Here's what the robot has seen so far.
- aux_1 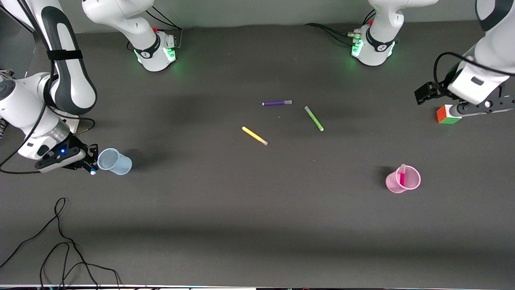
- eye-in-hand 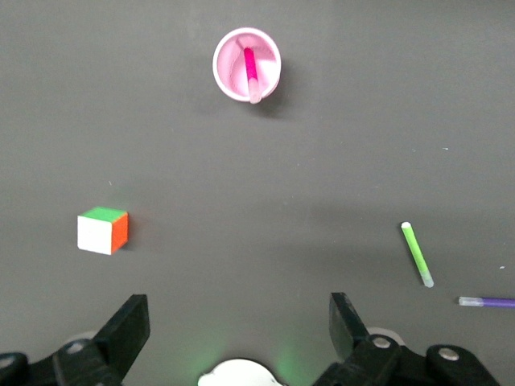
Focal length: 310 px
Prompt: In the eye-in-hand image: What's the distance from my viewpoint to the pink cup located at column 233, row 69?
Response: 19.4 inches from the camera.

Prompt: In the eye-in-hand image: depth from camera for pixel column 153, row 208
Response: Roughly 22.7 inches.

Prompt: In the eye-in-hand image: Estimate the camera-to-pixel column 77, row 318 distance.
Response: About 26.0 inches from the camera.

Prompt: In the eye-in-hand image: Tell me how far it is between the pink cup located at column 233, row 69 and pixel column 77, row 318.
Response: Just about 23.7 inches.

